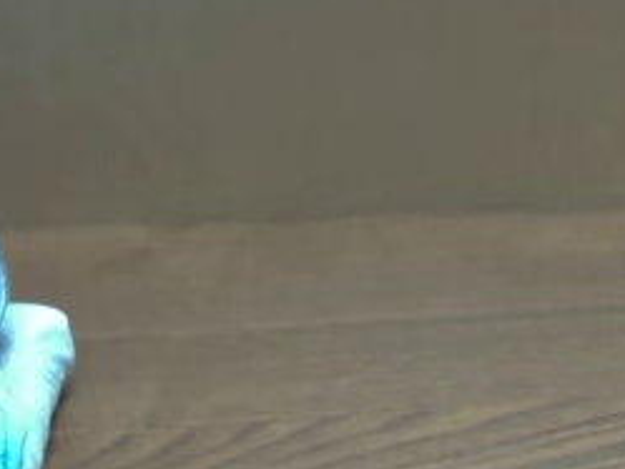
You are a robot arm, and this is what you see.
**What distance is the surface at [232, 3] from the camera at? Reply in plain English.**
Depth: 55.8 centimetres.

**For this image, determine the depth of the surface at [618, 58]. Reply in plain English.**
Estimated at 59.1 centimetres.

**What's the camera's distance to the surface at [430, 224]? Reply in plain English.**
Its depth is about 61.7 centimetres.

